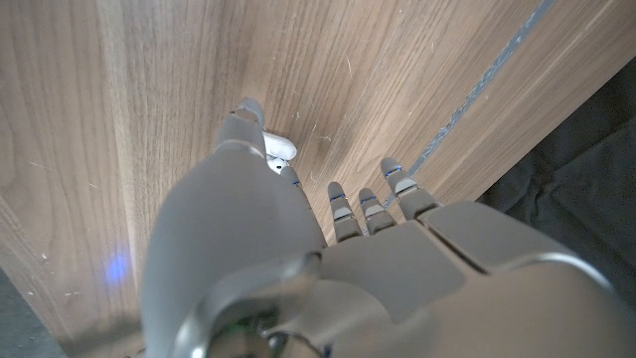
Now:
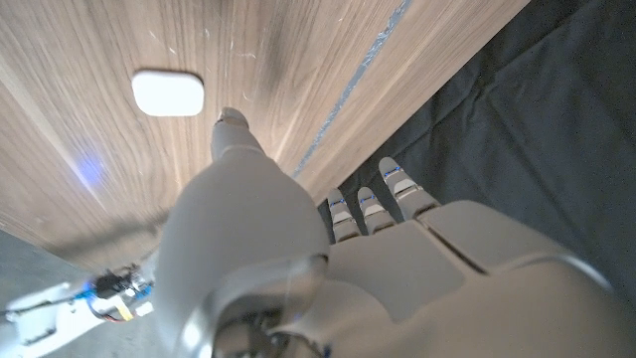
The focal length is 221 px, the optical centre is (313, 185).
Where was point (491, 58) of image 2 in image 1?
[544, 158]
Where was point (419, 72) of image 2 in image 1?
[473, 167]
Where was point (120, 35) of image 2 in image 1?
[228, 111]
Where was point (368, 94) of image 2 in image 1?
[422, 186]
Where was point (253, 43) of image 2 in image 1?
[333, 127]
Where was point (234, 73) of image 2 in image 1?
[308, 153]
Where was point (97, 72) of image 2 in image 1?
[196, 141]
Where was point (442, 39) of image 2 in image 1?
[496, 138]
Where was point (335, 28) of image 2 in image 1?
[404, 120]
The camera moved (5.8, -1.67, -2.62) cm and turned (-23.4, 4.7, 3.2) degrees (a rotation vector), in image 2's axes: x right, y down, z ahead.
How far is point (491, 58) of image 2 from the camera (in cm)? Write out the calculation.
Same point in image 1: (544, 158)
Lens distortion: small, but non-square pixels can throw off triangulation
Depth by eye ≈ 42.0 cm
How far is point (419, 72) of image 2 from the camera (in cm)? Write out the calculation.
Same point in image 1: (473, 167)
Lens distortion: small, but non-square pixels can throw off triangulation
Depth by eye ≈ 39.8 cm
